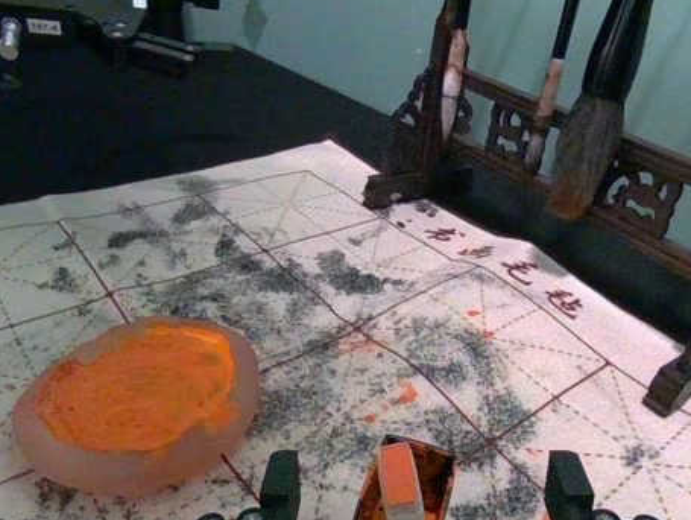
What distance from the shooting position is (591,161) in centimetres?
31.2

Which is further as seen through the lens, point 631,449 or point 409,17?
point 409,17

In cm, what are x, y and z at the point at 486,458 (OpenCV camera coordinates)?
(6.2, 8.7, 25.4)

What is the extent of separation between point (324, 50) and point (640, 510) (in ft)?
2.039

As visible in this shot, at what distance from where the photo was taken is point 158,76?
27.65 inches

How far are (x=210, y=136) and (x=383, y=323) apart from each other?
12.19 inches

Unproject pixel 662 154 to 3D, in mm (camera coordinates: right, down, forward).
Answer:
(165, -55, 299)

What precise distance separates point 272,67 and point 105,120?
274 mm

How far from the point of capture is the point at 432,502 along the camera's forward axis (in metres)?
0.197

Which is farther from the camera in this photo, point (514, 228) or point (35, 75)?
point (35, 75)

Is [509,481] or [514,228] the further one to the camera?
[514,228]

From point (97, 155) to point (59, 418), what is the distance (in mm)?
315

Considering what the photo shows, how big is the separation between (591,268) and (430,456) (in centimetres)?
24.2

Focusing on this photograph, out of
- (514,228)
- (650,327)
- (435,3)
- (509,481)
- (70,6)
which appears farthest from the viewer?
(435,3)

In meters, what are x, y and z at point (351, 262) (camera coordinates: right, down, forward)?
(0.005, 0.002, 0.389)

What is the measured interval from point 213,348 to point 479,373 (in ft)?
0.429

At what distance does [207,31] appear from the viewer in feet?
3.124

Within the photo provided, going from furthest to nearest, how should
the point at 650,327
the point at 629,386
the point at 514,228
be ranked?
the point at 514,228 → the point at 650,327 → the point at 629,386

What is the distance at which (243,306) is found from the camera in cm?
34.3

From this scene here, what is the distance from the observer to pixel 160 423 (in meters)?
0.238

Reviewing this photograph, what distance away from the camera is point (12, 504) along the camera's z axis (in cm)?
22.9

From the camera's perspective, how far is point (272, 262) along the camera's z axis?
15.12 inches

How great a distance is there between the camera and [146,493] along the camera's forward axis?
0.221 m
